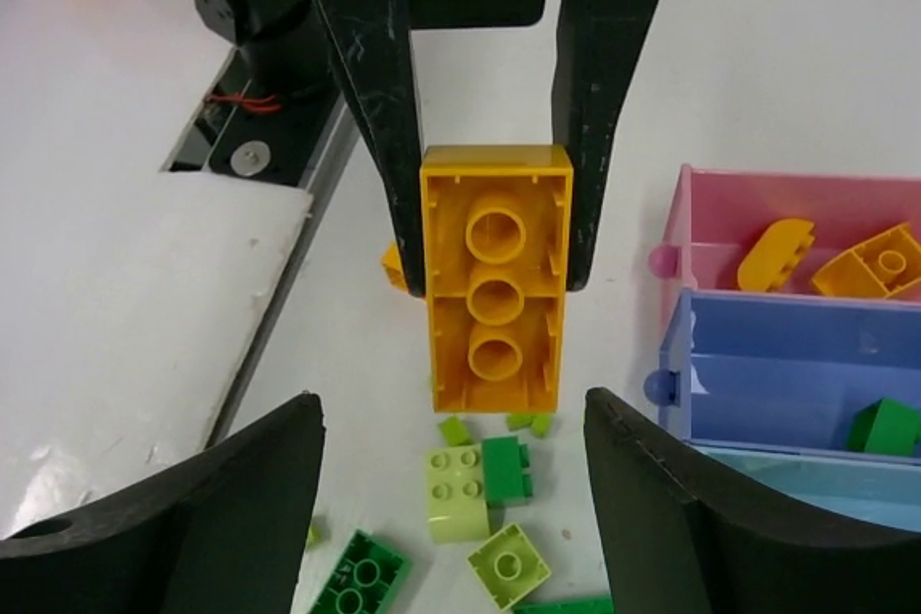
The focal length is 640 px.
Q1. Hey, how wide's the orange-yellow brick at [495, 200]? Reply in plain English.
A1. The orange-yellow brick at [495, 200]: about 0.031 metres.

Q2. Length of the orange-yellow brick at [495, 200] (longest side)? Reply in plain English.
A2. Maybe 0.065 metres.

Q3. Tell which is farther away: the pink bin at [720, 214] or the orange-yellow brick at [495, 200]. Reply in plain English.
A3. The pink bin lies farther out.

